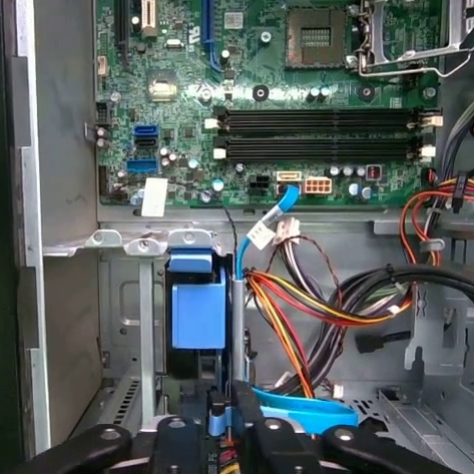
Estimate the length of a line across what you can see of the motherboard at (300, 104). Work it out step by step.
Actual size ≈ 24.1 cm
Endpoints: (96, 104), (436, 104)
Size in pixels = 436 - 96 = 340 px
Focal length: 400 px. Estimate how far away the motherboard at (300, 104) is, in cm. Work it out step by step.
Depth = focal length · actual size / size in pixels = 400 · 24.1 / 340 = 28.4 cm
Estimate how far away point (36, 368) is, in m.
0.153
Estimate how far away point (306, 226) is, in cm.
29.9
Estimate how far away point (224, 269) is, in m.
0.163
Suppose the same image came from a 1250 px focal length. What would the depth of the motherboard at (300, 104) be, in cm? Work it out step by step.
Depth = focal length · actual size / size in pixels = 1250 · 24.1 / 340 = 88.6 cm
